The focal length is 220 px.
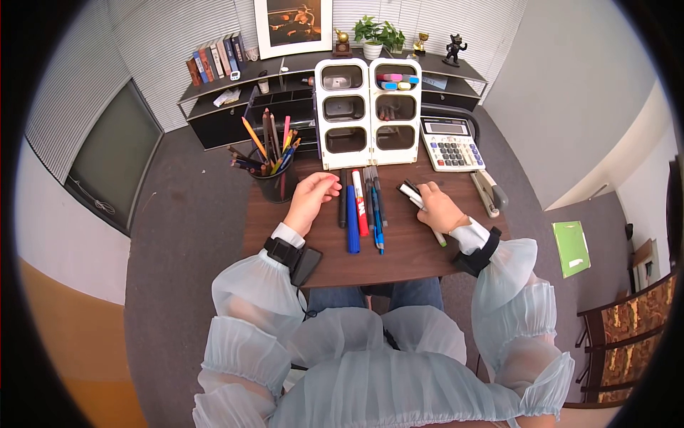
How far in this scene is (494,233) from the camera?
32.7cm

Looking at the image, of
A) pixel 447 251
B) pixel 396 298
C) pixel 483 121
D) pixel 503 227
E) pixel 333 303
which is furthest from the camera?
pixel 483 121

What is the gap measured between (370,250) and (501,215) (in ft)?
1.111

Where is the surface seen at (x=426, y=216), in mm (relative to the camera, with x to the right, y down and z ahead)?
(140, 10, 390)

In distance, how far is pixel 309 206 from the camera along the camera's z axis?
35.2 centimetres

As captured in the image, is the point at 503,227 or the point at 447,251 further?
the point at 503,227

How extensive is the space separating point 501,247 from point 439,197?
5.65 inches

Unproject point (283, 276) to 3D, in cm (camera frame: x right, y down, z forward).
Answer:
(-10.7, 10.4, 32.7)

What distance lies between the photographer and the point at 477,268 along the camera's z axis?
33.5cm

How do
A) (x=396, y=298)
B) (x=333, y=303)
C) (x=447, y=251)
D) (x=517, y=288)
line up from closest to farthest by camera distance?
(x=517, y=288), (x=447, y=251), (x=333, y=303), (x=396, y=298)

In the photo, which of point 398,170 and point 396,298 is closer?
point 398,170

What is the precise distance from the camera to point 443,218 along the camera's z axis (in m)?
0.346

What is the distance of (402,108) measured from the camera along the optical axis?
479 mm

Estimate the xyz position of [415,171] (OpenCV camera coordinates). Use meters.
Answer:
(0.148, -0.090, 0.479)

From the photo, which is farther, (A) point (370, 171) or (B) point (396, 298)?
(B) point (396, 298)

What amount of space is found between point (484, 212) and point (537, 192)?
1.438 meters

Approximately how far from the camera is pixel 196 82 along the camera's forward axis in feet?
3.235

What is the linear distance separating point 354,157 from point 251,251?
0.283 metres

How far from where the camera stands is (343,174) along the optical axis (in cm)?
46.3

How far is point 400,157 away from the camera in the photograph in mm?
462

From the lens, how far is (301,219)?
35.0 cm

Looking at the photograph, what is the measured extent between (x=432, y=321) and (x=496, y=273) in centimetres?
27.4

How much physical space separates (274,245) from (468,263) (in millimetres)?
339
